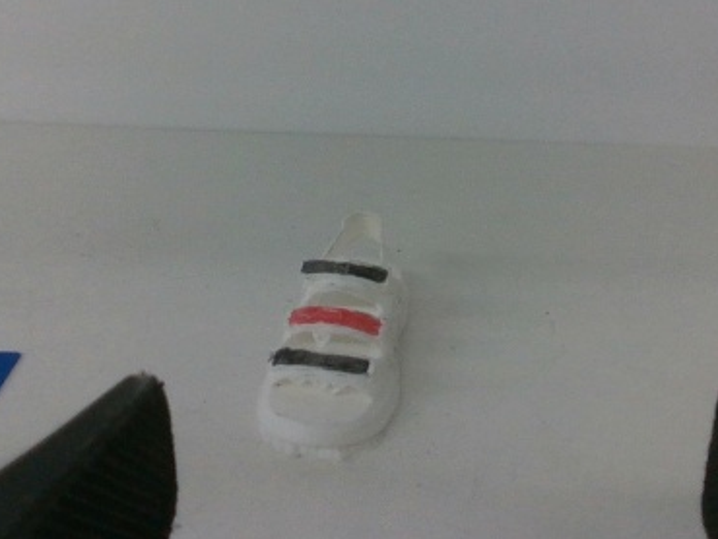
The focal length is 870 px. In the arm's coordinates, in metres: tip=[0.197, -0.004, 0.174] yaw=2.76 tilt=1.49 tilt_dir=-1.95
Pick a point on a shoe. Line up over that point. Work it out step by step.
Shoe: at (332, 336)
Where the gripper would land: below the picture
Gap right in the picture ~ -0.031 m
Gap up in the picture ~ 0.222 m
Picture right, in the arm's axes = (cos(yaw), sin(yaw)) = (cos(2.76), sin(2.76)) = (-0.928, 0.372)
Picture up, in the arm's axes = (-sin(yaw), cos(yaw)) = (-0.372, -0.928)
Move = gap right * picture right + gap up * picture up = -0.031 * (-0.928, 0.372) + 0.222 * (-0.372, -0.928) = (-0.054, -0.218) m
Goal = tip + move = (0.197, -0.004) + (-0.054, -0.218) = (0.143, -0.222) m
Length of the move = sqrt((-0.054)**2 + (-0.218)**2) = 0.225 m
Lined up already (within 0.02 m)? 0.225 >= 0.02, so no
